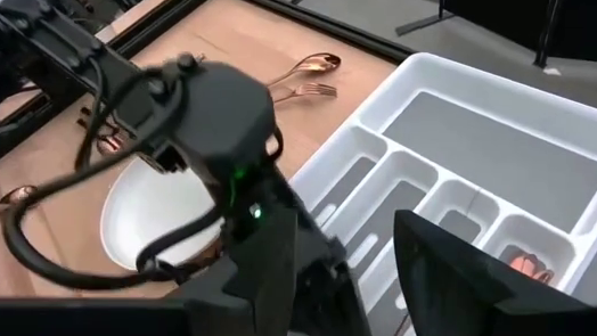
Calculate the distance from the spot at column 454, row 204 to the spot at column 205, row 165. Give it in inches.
Approximately 10.0 inches

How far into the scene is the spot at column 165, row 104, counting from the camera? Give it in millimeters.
Approximately 214 millimeters

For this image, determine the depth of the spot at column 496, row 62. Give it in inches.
Approximately 59.0 inches

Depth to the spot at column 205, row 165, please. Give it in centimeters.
Approximately 20.6 centimeters

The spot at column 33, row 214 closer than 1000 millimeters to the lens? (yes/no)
Yes

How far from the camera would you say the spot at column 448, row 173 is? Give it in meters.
Approximately 0.337 meters

